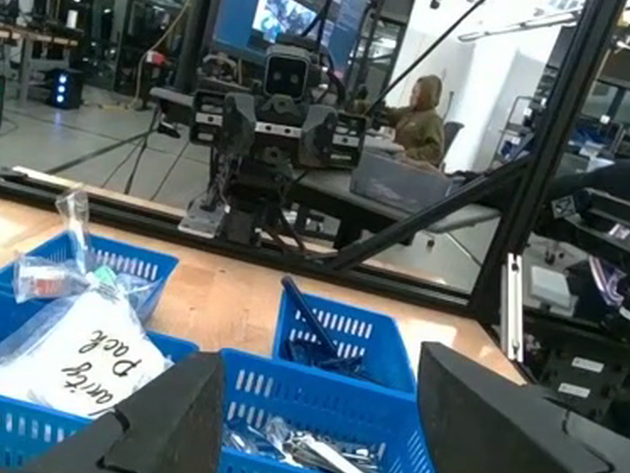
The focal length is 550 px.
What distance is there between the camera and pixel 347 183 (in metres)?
1.18

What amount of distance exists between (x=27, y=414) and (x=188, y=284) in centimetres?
35.0

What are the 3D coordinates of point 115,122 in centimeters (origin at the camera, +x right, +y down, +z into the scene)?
(-174.1, -99.1, 468.3)

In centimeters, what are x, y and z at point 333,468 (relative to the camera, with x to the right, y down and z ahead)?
(1.1, 14.6, 33.8)

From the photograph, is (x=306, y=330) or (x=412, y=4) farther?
(x=412, y=4)

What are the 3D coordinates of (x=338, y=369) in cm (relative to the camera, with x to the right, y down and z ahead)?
(2.1, 12.2, 50.2)

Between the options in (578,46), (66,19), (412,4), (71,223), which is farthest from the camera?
(66,19)

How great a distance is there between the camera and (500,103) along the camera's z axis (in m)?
4.13

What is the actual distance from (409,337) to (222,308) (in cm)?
23.2

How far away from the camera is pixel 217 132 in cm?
57.9

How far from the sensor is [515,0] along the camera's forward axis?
13.340 ft

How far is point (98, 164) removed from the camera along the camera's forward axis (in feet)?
12.47

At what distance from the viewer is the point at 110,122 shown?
467.5cm

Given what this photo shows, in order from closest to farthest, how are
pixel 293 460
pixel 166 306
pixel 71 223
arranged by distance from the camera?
pixel 293 460 → pixel 71 223 → pixel 166 306

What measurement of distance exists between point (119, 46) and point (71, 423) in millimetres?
4923

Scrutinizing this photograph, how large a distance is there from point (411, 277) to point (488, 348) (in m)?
0.18

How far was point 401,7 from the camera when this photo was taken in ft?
13.49

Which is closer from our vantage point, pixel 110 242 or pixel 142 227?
pixel 110 242

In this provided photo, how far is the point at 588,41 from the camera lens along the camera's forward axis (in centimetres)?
68.9

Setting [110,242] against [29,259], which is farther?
[110,242]

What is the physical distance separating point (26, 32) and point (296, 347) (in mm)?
4633

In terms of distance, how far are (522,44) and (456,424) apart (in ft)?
14.53

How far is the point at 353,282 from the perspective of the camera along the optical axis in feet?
2.50
